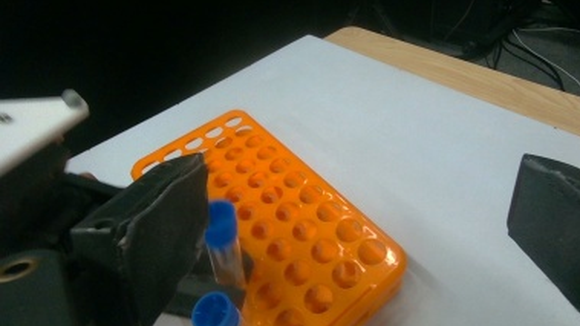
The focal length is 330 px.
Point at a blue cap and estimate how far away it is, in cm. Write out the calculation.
Position in the image: (215, 314)
Edges: (193, 312), (237, 312)
Size in the image = 237 - 193 = 44 px
True size ≈ 2.1 cm
Depth = focal length × true size / size in the image = 330 × 2.1 / 44 = 15.8 cm
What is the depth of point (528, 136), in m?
0.336
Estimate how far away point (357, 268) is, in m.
0.213
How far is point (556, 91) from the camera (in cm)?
41.2
